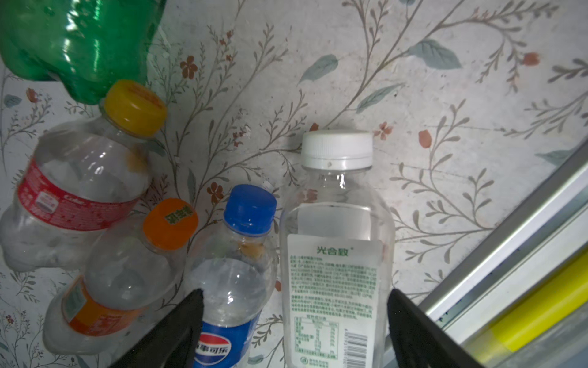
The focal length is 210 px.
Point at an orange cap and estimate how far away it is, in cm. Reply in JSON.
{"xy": [170, 224], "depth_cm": 13.4}
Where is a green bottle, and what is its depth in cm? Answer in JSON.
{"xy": [80, 42], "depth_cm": 10.9}
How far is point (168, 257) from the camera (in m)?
0.145
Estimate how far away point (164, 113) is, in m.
0.136
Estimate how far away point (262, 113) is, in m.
0.147
